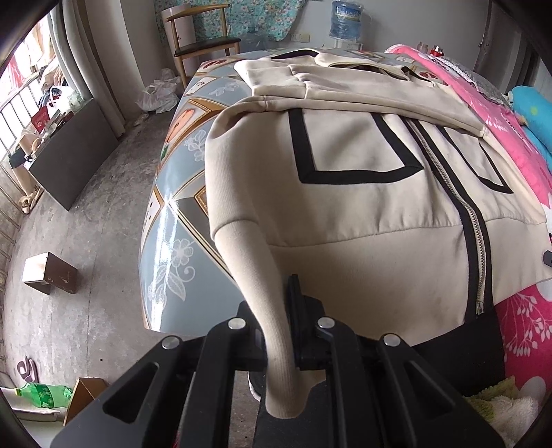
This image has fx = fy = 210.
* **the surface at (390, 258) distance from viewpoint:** 127mm
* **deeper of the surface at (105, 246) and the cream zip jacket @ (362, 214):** The surface at (105, 246)
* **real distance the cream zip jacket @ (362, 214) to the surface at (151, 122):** 1544mm
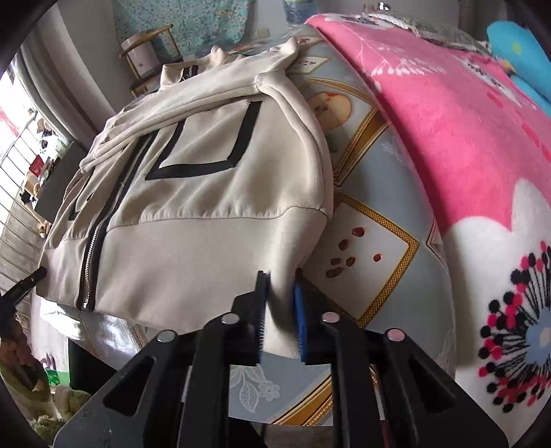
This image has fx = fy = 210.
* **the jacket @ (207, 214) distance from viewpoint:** 160mm
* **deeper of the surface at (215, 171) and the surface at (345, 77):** The surface at (345, 77)
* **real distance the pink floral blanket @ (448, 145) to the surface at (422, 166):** 42mm
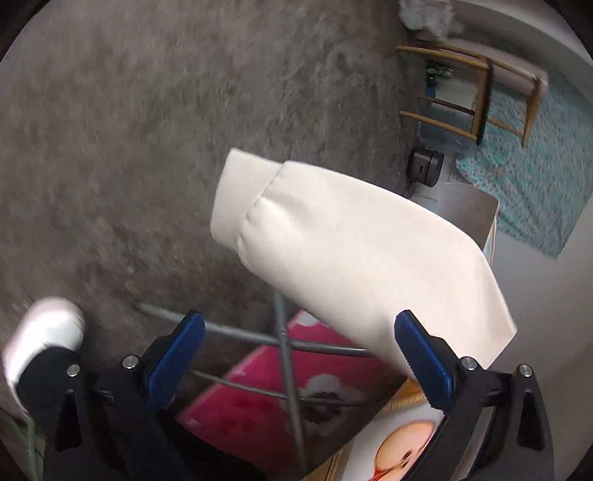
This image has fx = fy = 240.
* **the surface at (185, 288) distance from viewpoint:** 443mm
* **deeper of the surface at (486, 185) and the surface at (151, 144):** The surface at (486, 185)
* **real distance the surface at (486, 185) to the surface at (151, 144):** 1951mm
